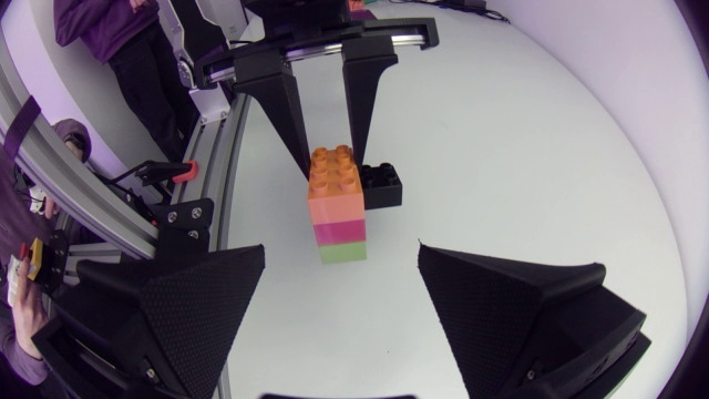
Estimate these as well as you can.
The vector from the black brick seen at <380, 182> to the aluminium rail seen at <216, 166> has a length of 23 centimetres.
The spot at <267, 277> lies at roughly 25 centimetres from the camera.
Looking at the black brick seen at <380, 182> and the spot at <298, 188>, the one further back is the spot at <298, 188>.
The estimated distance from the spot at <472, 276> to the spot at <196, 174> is 33 centimetres.
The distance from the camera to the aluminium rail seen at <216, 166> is 30 centimetres.
